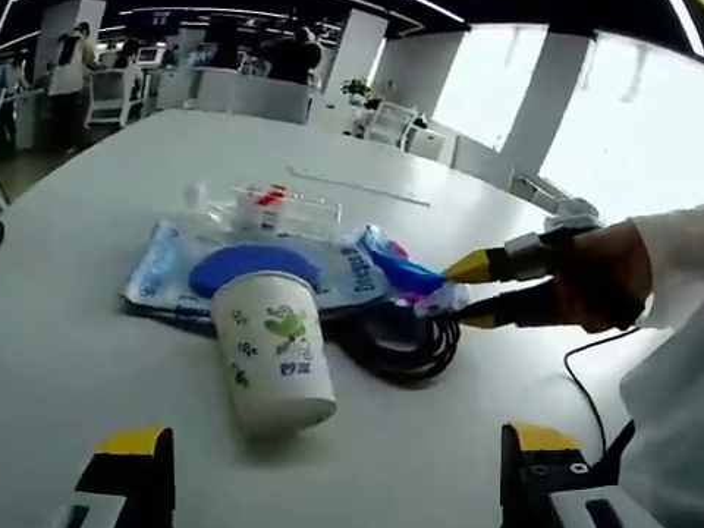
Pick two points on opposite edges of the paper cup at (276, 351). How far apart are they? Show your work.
True size ≈ 5.6 cm
Edge pixels: (223, 363), (322, 341)
Apparent size = √((322 − 223)² + (363 − 341)²) = 101 px
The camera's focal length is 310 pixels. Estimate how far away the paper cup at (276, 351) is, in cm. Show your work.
Distance = focal length × true size / apparent size = 310 × 5.6 / 101 = 17.2 cm
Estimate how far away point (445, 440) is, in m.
0.20
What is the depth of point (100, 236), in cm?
25.5
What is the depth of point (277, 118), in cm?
102.8
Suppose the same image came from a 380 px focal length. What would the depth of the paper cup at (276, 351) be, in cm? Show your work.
Distance = focal length × true size / apparent size = 380 × 5.6 / 101 = 21.1 cm
